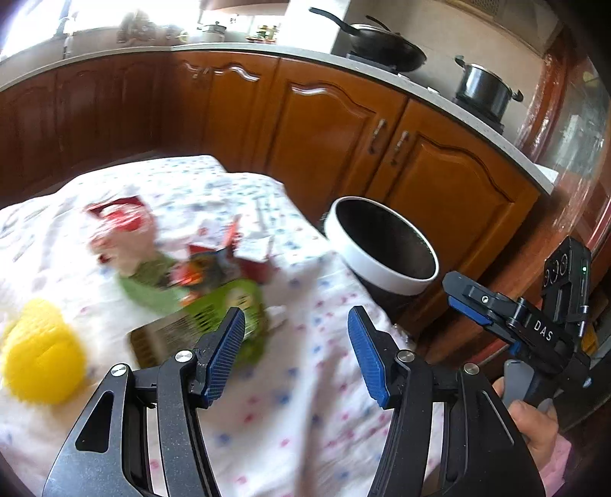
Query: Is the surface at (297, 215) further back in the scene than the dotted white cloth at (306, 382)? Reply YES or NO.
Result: YES
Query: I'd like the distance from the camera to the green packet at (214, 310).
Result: Roughly 16.8 cm
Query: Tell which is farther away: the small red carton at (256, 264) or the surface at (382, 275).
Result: The surface at (382, 275)
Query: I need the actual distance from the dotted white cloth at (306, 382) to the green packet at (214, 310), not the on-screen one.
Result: Roughly 9.4 cm
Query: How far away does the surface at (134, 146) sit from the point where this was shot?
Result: Roughly 112.5 cm
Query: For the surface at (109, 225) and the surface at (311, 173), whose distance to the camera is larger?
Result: The surface at (311, 173)
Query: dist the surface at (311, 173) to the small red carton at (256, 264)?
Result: Roughly 60.2 cm
